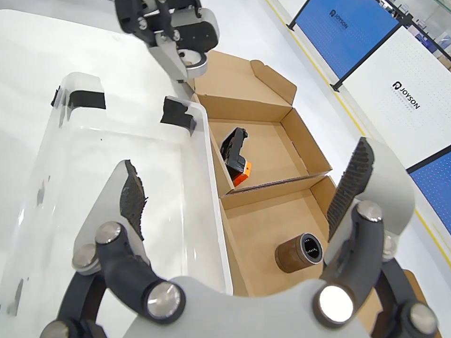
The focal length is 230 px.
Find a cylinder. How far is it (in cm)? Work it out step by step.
Pixel: (299, 254)
Endpoints: (277, 264), (320, 243)
Span in pixels = √((320 - 277)² + (264 - 243)²) = 48 px
Actual span ≈ 8.3 cm
Depth = focal length · actual span / span in pixels = 230 · 8.3 / 48 = 39.8 cm
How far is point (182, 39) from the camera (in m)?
0.254
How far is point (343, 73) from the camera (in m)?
3.065
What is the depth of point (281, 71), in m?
2.434
